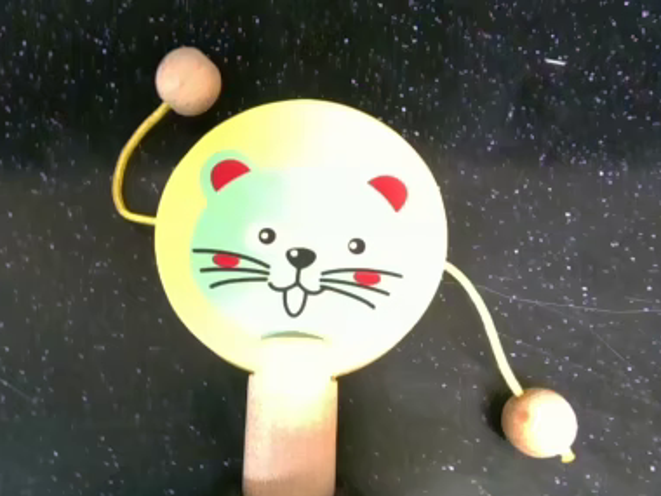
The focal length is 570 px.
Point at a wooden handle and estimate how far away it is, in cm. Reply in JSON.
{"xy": [291, 462], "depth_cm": 8.6}
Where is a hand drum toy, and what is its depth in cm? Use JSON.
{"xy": [300, 261], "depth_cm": 8.8}
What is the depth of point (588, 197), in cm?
11.2
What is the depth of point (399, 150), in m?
0.093
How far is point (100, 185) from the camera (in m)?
0.111
